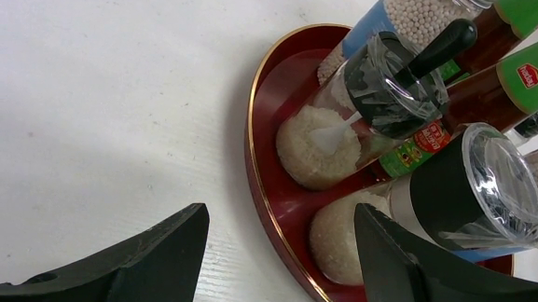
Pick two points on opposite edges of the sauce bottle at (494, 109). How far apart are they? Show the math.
True size ≈ 4.4 cm
Edge pixels: (475, 73), (506, 130)
Apparent size = √((506 − 475)² + (130 − 73)²) = 65 px
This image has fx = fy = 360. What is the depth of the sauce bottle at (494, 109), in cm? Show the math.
Distance from the camera = focal length × true size / apparent size = 360 × 4.4 / 65 = 24.4 cm
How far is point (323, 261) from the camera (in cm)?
24.8
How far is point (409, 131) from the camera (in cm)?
21.0
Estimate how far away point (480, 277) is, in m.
0.071
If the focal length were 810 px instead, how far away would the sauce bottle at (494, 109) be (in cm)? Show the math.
Distance from the camera = focal length × true size / apparent size = 810 × 4.4 / 65 = 54.8 cm
